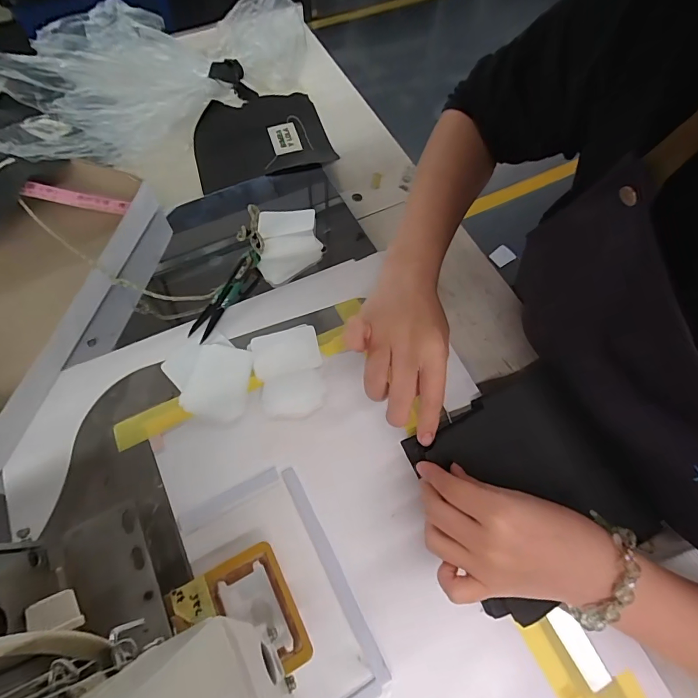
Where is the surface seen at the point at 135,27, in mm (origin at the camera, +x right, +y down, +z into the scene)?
(-224, -337, 418)

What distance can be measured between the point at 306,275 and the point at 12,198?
29.5cm

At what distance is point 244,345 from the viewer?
0.371m

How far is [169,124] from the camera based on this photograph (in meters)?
0.434

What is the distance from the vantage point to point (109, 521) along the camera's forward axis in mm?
284

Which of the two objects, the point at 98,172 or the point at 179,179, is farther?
the point at 179,179

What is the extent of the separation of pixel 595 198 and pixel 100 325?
413mm

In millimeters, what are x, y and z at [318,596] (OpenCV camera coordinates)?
(-23, 186, 299)

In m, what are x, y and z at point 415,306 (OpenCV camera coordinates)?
(0.050, -0.032, 0.301)

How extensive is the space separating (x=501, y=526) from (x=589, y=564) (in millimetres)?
62

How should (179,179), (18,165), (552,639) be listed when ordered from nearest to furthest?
(552,639), (18,165), (179,179)

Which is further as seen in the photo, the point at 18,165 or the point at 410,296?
the point at 18,165

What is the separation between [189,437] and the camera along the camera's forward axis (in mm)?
337

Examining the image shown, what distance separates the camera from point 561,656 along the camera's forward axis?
0.956 feet

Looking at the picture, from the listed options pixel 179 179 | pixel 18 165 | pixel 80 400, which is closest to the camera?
pixel 80 400

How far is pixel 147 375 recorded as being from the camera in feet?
1.177

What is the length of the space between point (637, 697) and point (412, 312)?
0.312 metres

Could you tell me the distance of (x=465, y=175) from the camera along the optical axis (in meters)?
0.358

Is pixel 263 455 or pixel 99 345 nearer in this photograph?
pixel 263 455

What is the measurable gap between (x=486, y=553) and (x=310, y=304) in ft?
0.847

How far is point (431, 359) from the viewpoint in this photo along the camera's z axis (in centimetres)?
28.6

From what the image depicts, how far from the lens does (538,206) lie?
147.4cm

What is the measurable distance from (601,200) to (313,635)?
35.0cm
